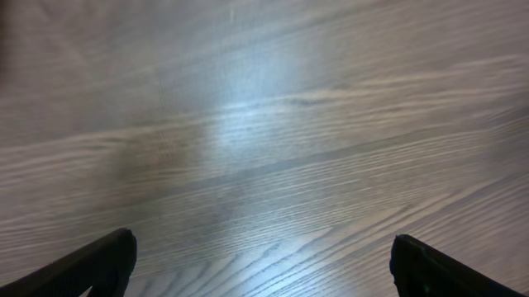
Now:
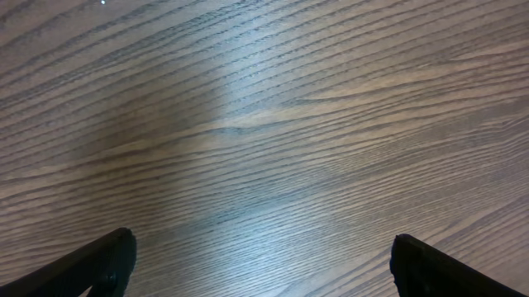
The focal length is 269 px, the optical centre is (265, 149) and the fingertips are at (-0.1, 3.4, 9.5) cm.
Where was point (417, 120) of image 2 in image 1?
[423, 106]
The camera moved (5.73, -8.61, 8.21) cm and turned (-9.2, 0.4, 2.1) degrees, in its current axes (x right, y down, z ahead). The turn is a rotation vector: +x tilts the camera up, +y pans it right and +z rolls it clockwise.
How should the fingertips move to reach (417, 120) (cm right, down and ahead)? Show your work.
In image 1: (423, 106)
Lens distortion: small
Corrected for the turn = (423, 106) rotated by (9.2, -0.4, -2.1) degrees = (424, 54)
Shift in y = 54 - 120 = -66 px
Pixels from centre = 54 - 149 = -95 px
Depth = (focal length · move down - pixels from centre · move ahead) / shift = (269 · (-8.61) - (-95) · 8.21) / (-66) = (-2316.09 - (-779.95)) / (-66) = -1536.14 / (-66) = 23.3 cm
Right of the camera = (x - centre x) · depth / focal length = (417 - 265) · 23.3 / 269 = 13.2 cm
Down from the camera = (y - centre y) · depth / focal length = (120 - 149) · 23.3 / 269 = -2.5 cm
Offset = (right, down, depth) - fingertips = (13.2, -2.5, 23.3) - (-0.1, 3.4, 9.5) = (13.3, -5.9, 13.8) cm
If I closed now, would that point be between the fingertips? no
